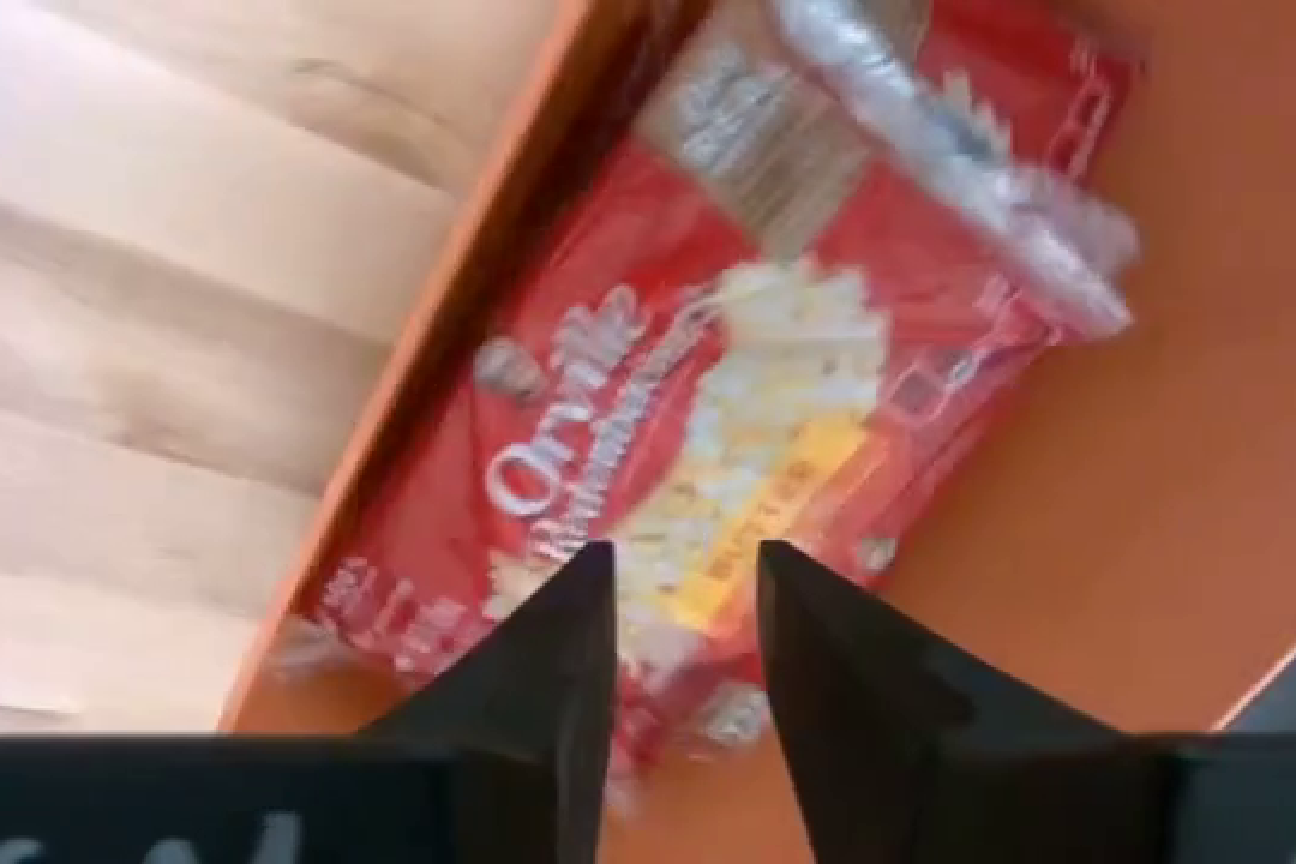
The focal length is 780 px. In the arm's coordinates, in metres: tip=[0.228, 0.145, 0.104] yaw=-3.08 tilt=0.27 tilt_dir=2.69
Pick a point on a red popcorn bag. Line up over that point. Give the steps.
Red popcorn bag: at (675, 457)
Where the gripper would land: (616, 412)
Gap right in the picture: about 0.012 m
Gap up in the picture: about -0.012 m
Picture right, in the arm's axes = (cos(yaw), sin(yaw)) = (cos(-3.08), sin(-3.08)) = (-0.998, -0.062)
Picture up, in the arm's axes = (-sin(yaw), cos(yaw)) = (0.062, -0.998)
Move = gap right * picture right + gap up * picture up = 0.012 * (-0.998, -0.062) + (-0.012) * (0.062, -0.998) = (-0.013, 0.011) m
New position = tip + move = (0.228, 0.145) + (-0.013, 0.011) = (0.215, 0.156) m
Distance to move = sqrt((-0.013)^2 + 0.011^2) = 0.017 m
Lined up before the move (within 0.02 m)? 0.017 < 0.02, so yes
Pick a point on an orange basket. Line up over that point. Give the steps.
Orange basket: at (1203, 502)
Where the gripper would land: (616, 412)
Gap right in the picture: about 0.133 m
Gap up in the picture: about -0.027 m
Picture right, in the arm's axes = (cos(yaw), sin(yaw)) = (cos(-3.08), sin(-3.08)) = (-0.998, -0.062)
Picture up, in the arm's axes = (-sin(yaw), cos(yaw)) = (0.062, -0.998)
Move = gap right * picture right + gap up * picture up = 0.133 * (-0.998, -0.062) + (-0.027) * (0.062, -0.998) = (-0.134, 0.019) m
New position = tip + move = (0.228, 0.145) + (-0.134, 0.019) = (0.094, 0.164) m
Distance to move = sqrt((-0.134)^2 + 0.019^2) = 0.135 m
Lined up before the move (within 0.02 m)? 0.135 >= 0.02, so no
